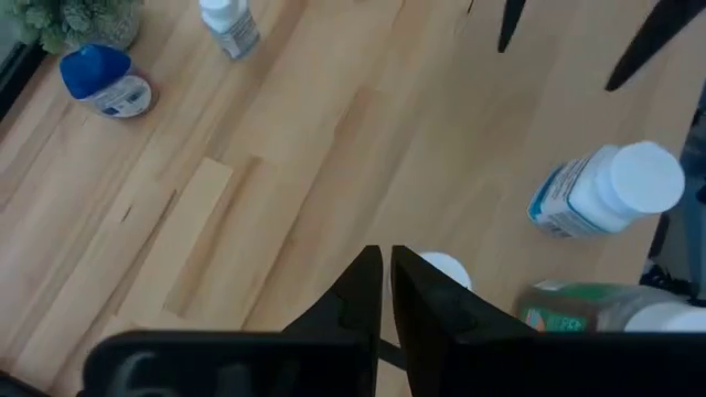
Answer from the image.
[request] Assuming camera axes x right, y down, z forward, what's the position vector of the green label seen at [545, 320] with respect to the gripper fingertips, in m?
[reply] 0.104, 0.052, 0.104
